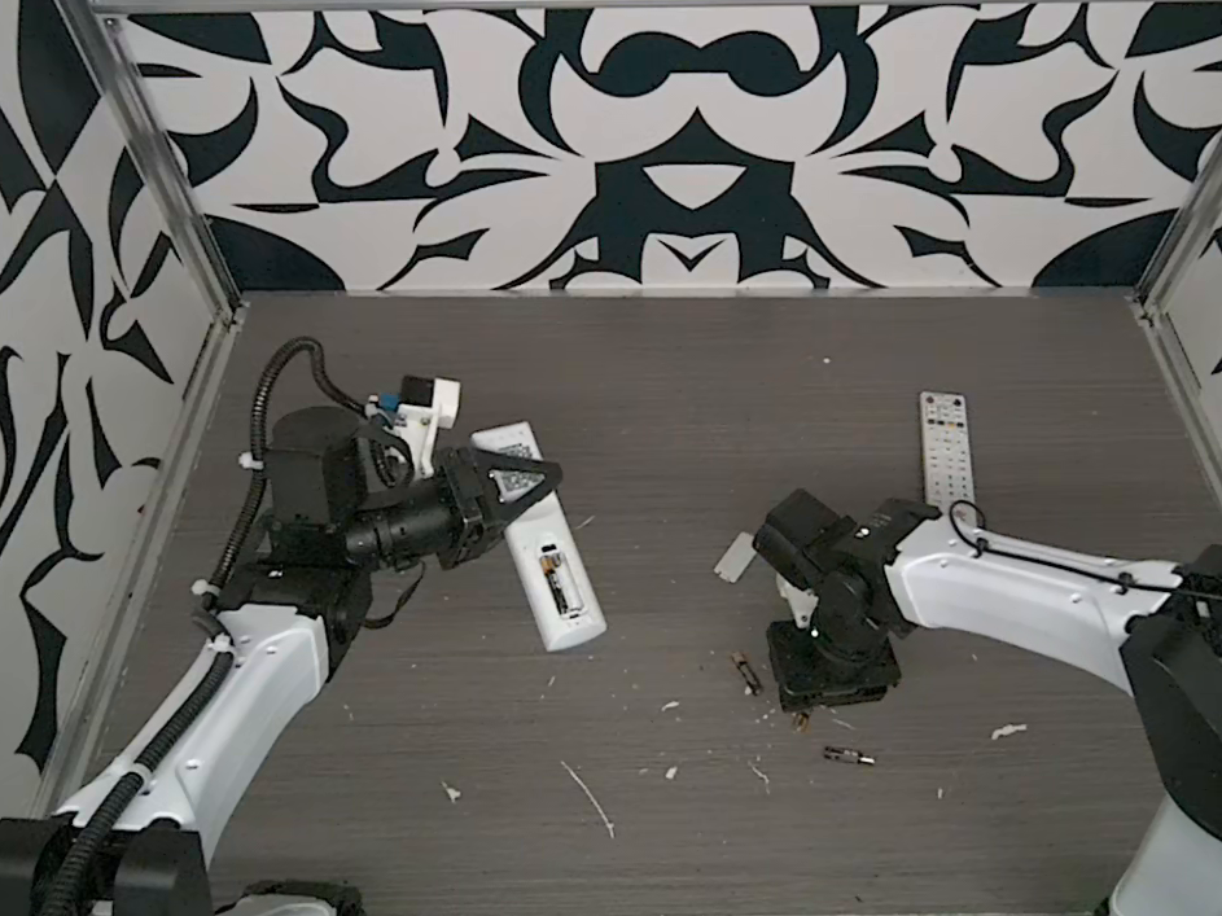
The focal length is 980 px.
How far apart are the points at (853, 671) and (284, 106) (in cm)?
83.0
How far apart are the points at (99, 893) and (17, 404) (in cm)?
57.9
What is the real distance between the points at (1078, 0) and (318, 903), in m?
1.03
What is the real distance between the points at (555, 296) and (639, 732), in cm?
58.9
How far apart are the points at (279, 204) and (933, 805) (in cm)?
96.4
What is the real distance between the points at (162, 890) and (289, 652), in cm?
17.0
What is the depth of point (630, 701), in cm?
90.1
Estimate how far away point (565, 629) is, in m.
0.73
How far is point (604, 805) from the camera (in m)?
0.84
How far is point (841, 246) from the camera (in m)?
1.23
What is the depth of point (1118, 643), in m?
0.51
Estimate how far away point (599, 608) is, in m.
0.75
